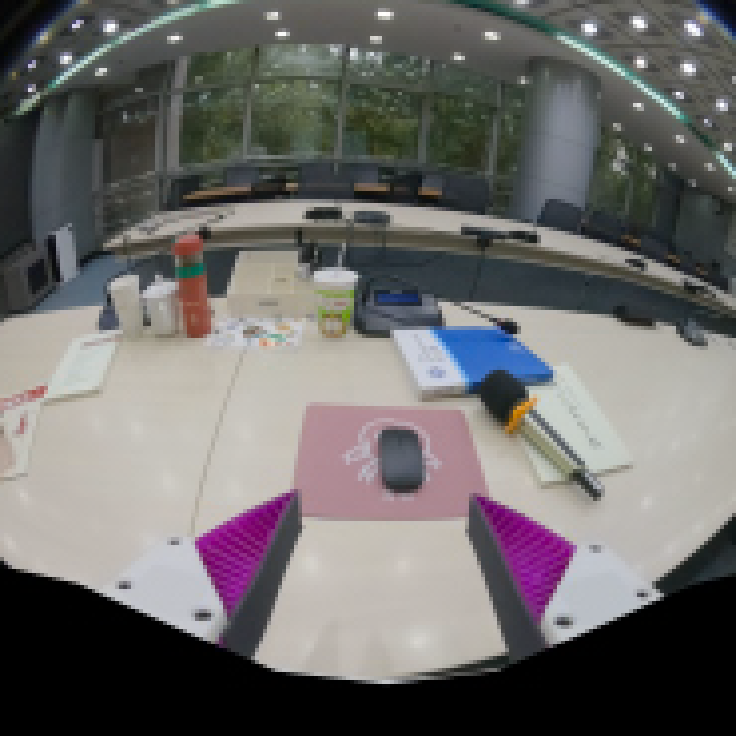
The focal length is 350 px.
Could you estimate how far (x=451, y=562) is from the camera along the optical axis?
346 mm

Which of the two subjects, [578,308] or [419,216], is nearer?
[419,216]

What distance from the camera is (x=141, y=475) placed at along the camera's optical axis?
40.2 centimetres

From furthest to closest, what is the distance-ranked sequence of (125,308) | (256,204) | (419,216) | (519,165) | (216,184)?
(216,184) > (519,165) > (256,204) > (419,216) > (125,308)

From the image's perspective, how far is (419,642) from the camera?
265 mm

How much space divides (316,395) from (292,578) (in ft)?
1.040

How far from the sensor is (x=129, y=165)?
354.6 centimetres

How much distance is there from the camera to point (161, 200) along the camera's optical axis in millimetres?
4067

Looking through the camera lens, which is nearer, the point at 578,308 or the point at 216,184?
the point at 578,308

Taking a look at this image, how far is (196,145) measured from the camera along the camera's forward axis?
12.841 ft

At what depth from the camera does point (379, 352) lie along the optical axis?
2.323 ft

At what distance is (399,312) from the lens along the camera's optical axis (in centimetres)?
77.9

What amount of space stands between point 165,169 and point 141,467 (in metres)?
5.425

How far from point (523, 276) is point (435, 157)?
9.354 feet

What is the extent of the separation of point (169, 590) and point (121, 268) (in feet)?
14.596

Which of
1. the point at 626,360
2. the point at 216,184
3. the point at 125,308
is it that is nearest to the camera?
the point at 125,308

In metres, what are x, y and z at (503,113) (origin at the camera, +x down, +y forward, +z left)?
(-4.267, 4.292, -2.182)

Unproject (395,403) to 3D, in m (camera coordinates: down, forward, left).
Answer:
(0.060, 0.578, -0.046)

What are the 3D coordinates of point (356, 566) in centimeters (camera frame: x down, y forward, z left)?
(22.0, 34.1, 1.6)

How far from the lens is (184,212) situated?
2.125 meters

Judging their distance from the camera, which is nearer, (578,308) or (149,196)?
(578,308)

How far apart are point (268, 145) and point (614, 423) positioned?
5.375m

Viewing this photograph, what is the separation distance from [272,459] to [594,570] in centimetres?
44.1
